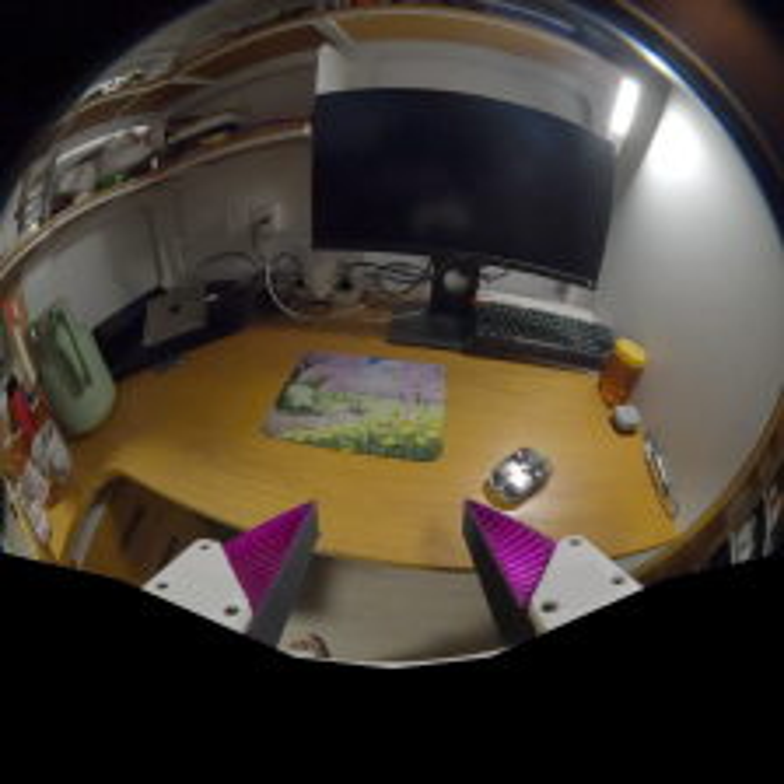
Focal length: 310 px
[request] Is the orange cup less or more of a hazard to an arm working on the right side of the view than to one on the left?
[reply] more
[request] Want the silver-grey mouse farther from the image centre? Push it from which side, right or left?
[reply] left
